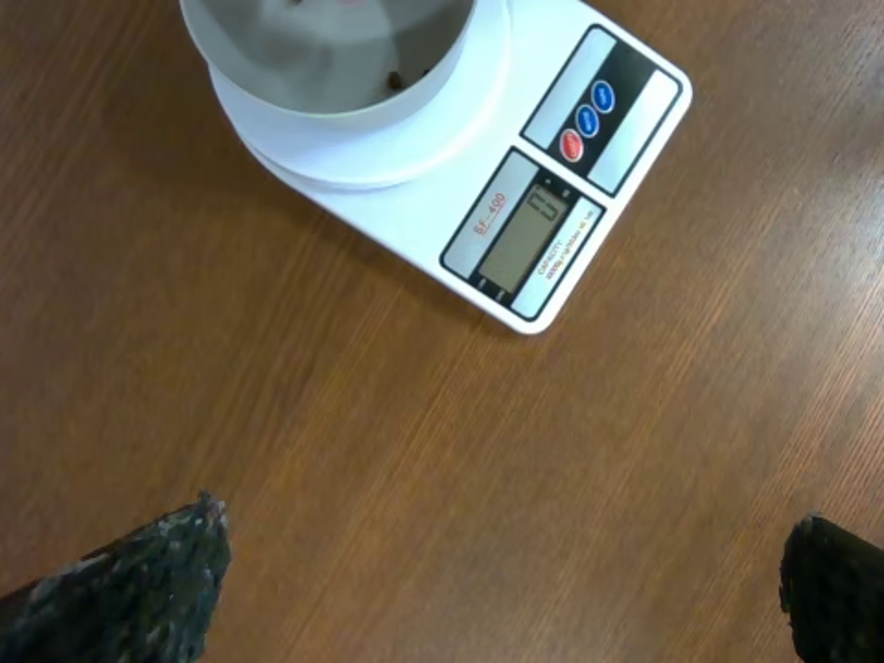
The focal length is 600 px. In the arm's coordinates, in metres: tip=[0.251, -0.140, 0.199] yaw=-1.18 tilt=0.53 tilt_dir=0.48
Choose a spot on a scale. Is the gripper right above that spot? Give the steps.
Scale: at (487, 185)
Spot straight below the gripper: (534, 428)
Gap right in the image ≈ -0.023 m
Gap up in the image ≈ 0.119 m
Image right, in the arm's axes = (cos(yaw), sin(yaw)) = (cos(-1.18), sin(-1.18)) = (0.381, -0.925)
Image up, in the arm's axes = (-sin(yaw), cos(yaw)) = (0.925, 0.381)
Move = gap right × image right + gap up × image up = -0.023 × (0.381, -0.925) + 0.119 × (0.925, 0.381) = (0.101, 0.067) m
Goal = tip + move = (0.251, -0.140) + (0.101, 0.067) = (0.352, -0.073) m
Distance to move = √(0.101² + 0.067²) = 0.121 m
Lined up (within 0.02 m)? 0.121 ≥ 0.02, so no
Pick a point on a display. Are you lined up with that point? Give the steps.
Display: at (536, 220)
Spot straight below the gripper: (534, 428)
Gap right in the image ≈ 0.002 m
Gap up in the image ≈ 0.102 m
Image right, in the arm's axes = (cos(yaw), sin(yaw)) = (cos(-1.18), sin(-1.18)) = (0.381, -0.925)
Image up, in the arm's axes = (-sin(yaw), cos(yaw)) = (0.925, 0.381)
Move = gap right × image right + gap up × image up = 0.002 × (0.381, -0.925) + 0.102 × (0.925, 0.381) = (0.095, 0.037) m
Goal = tip + move = (0.251, -0.140) + (0.095, 0.037) = (0.346, -0.103) m
Distance to move = √(0.095² + 0.037²) = 0.102 m
Lined up (within 0.02 m)? 0.102 ≥ 0.02, so no
